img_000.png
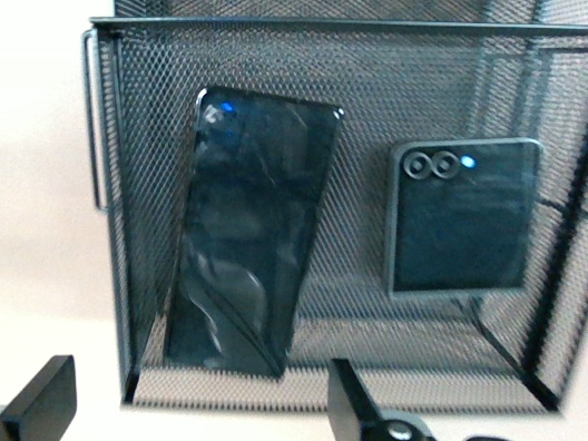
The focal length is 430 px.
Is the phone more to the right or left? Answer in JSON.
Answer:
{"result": "right"}
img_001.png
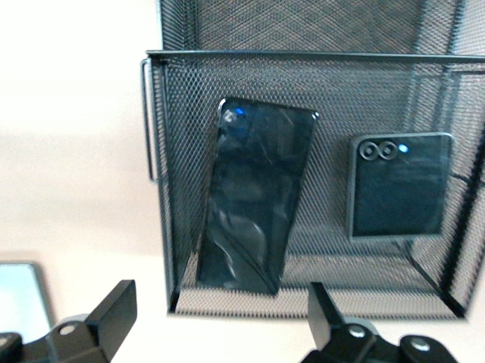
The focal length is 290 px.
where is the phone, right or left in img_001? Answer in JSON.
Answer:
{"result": "right"}
